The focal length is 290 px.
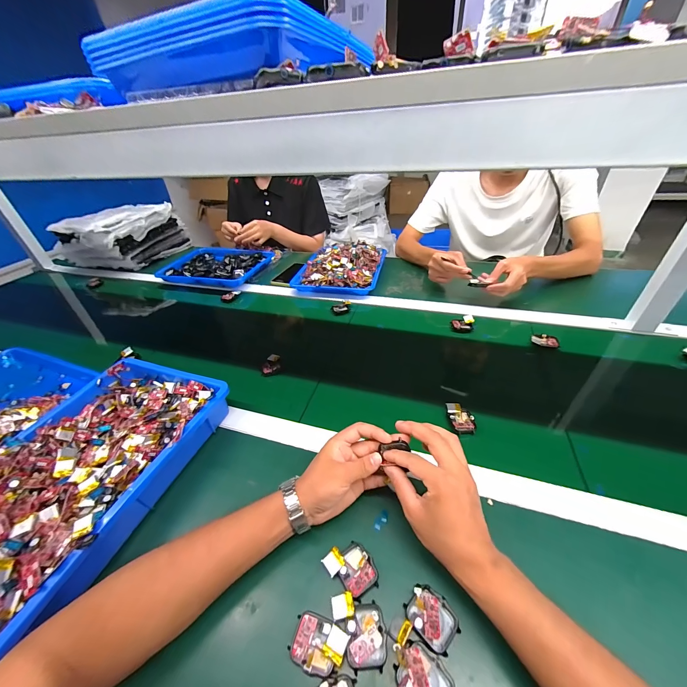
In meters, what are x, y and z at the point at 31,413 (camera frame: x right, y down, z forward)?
(-0.545, 0.123, 0.506)

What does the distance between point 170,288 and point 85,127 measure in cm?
70.6

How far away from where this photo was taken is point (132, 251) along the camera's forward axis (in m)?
0.971

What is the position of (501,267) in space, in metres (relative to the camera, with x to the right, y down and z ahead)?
(0.377, -0.181, 0.690)

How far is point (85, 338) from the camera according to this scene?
1104 mm

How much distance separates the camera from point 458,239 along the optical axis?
0.967 metres

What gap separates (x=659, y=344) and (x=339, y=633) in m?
0.740

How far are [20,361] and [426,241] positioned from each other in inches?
82.64

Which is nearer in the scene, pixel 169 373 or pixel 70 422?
pixel 70 422

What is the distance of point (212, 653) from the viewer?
27.4cm

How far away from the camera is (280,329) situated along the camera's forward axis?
1.484 metres

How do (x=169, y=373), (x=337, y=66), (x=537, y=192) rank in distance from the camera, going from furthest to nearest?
(x=537, y=192) → (x=169, y=373) → (x=337, y=66)

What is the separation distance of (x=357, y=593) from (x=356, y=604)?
0.012 meters

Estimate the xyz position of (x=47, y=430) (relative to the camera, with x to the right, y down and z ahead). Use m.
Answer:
(-0.417, 0.123, 0.408)

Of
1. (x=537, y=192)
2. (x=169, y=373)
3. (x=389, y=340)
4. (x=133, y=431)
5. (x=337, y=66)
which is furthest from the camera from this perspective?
(x=389, y=340)

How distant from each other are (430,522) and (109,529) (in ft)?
1.146

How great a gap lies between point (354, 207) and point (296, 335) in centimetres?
73.8

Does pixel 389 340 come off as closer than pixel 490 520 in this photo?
No

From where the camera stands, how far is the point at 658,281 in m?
0.546

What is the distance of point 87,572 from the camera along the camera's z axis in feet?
1.023

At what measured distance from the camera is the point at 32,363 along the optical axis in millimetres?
646

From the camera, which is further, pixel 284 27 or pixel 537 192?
pixel 537 192

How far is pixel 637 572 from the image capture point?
0.308 meters
